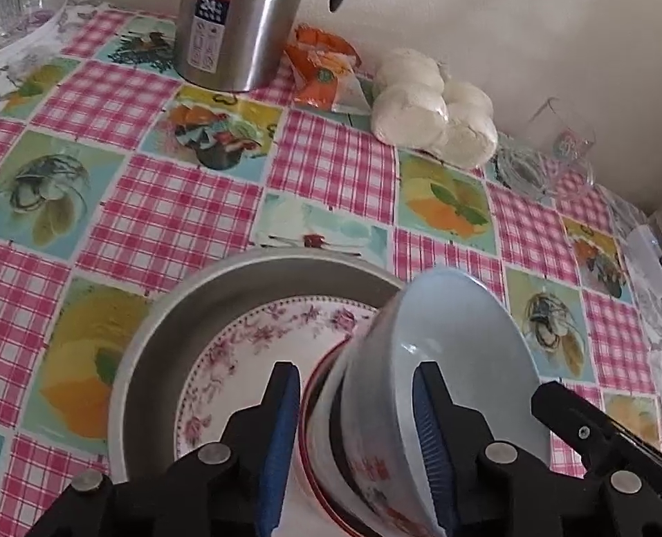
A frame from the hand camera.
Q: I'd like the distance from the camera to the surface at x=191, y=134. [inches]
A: 14.5 in
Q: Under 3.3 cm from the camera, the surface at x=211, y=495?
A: Nope
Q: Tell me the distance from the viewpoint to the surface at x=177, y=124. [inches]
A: 14.5 in
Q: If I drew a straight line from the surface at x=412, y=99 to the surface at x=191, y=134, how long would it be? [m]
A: 0.220 m
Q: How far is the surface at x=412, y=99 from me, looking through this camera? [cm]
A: 40.2 cm
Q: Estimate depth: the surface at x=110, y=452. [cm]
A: 16.3 cm
